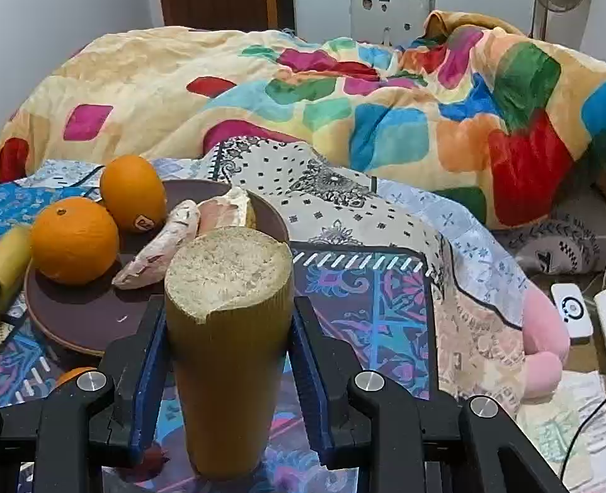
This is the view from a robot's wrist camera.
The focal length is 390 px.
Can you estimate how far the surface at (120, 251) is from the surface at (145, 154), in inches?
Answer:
11.9in or so.
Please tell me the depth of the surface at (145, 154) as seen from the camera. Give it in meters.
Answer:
Approximately 0.529m.
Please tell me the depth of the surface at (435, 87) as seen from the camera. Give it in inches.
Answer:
31.1in.
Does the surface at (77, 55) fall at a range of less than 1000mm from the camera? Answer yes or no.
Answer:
yes
